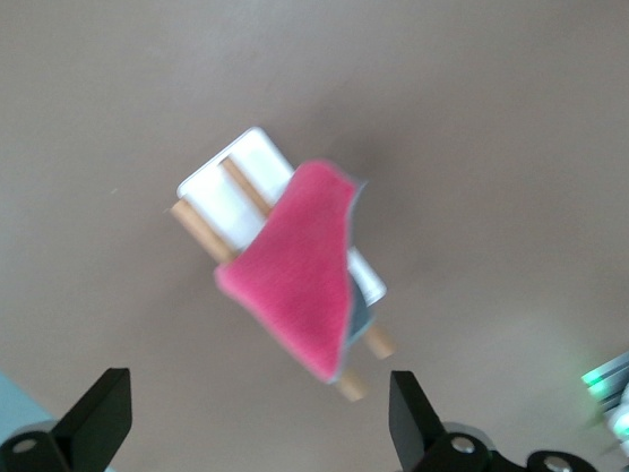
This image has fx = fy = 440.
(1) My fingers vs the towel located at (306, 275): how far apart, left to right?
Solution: From here, 21 millimetres to the right.
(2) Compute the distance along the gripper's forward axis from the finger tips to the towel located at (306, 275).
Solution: Approximately 160 millimetres.
